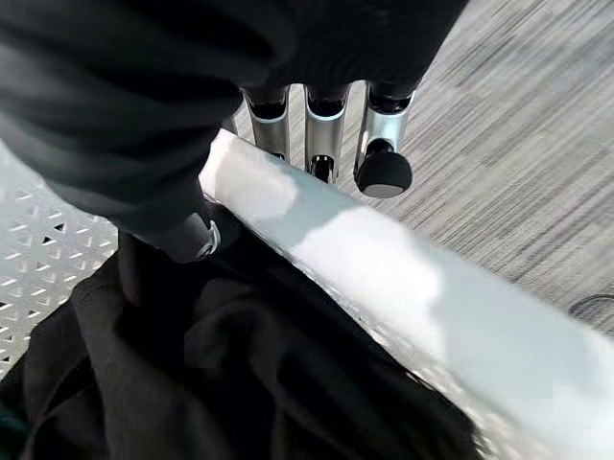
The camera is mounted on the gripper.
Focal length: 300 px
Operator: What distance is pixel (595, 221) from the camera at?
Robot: 62.4 centimetres.
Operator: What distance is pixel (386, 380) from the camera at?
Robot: 10.3 centimetres.
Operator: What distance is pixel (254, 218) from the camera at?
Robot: 11.0 centimetres.
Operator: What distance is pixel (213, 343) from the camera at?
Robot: 11.4 centimetres.
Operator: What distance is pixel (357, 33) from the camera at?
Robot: 6.7 centimetres.
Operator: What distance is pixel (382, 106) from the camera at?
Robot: 11.0 centimetres.
